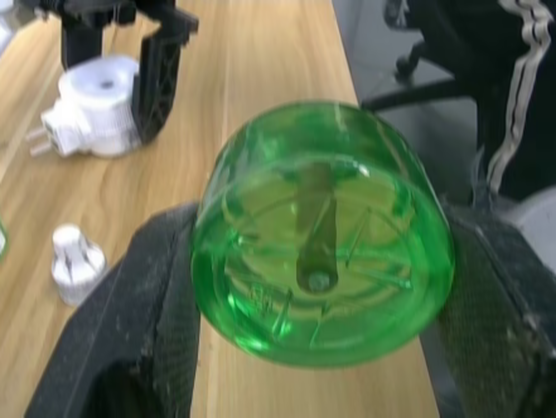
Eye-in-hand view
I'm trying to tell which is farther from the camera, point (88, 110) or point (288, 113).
I think point (88, 110).
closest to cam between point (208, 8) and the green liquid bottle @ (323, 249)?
The green liquid bottle @ (323, 249), by the look of it.
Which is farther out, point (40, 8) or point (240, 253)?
Farther: point (40, 8)
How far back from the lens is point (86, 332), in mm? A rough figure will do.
Maybe 63 mm.
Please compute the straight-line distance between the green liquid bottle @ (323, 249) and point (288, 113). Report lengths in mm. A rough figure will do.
I get 29 mm.
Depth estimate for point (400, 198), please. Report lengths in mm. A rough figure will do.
Roughly 78 mm from the viewpoint.
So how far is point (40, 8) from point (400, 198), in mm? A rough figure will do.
Looks like 216 mm.
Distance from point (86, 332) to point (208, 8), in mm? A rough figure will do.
450 mm or so.
